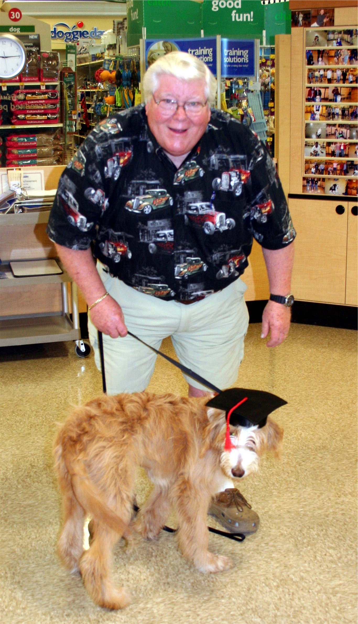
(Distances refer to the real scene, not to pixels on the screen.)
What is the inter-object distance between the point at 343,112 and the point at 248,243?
2.33 m

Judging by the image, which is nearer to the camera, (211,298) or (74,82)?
(211,298)

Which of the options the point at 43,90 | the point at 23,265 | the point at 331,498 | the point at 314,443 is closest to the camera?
the point at 331,498

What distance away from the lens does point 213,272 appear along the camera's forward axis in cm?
184

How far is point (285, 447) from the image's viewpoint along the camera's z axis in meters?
2.66

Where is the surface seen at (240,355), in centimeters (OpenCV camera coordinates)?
(22, 16, 210)

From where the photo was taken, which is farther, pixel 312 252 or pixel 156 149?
pixel 312 252

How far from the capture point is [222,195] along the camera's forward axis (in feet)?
5.72

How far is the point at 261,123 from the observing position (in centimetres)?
423

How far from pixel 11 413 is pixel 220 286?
1.66m

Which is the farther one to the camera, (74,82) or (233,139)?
(74,82)

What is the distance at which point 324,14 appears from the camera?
3.68m

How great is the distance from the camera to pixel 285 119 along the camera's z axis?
3.92m

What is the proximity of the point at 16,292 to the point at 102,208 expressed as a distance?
2.46m

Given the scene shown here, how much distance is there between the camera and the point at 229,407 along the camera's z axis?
159 cm

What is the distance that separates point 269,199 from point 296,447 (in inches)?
51.8

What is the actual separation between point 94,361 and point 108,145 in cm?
236

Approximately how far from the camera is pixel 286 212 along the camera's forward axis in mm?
1874

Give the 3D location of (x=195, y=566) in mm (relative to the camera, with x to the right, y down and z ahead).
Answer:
(54, 833, 1902)

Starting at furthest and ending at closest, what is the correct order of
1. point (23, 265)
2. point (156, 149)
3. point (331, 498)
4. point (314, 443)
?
point (23, 265) → point (314, 443) → point (331, 498) → point (156, 149)

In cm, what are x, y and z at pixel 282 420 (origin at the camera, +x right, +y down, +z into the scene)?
(52, 54, 291)

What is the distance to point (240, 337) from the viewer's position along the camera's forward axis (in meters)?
2.06

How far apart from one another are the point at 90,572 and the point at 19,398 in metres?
1.69
